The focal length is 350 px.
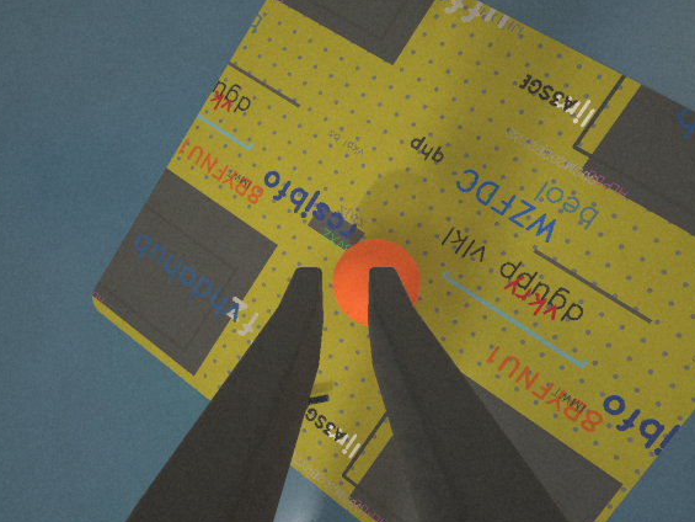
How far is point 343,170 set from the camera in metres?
0.304

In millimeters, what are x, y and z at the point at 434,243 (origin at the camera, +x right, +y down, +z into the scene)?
(73, -16, 294)

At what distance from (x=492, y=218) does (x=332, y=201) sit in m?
0.134

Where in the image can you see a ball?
(357,275)

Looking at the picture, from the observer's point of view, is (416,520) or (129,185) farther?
(129,185)

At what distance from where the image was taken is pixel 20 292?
353 mm

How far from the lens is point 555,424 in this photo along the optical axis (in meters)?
0.284

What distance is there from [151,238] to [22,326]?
17.5 centimetres

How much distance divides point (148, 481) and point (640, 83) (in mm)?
550

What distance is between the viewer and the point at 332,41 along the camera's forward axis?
303mm

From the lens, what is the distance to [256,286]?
0.316 meters

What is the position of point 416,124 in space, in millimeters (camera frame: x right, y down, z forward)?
(58, -117, 295)

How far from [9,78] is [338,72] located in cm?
35.4

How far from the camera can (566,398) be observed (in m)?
0.283

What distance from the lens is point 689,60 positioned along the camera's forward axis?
269mm

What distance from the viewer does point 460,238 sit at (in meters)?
0.292
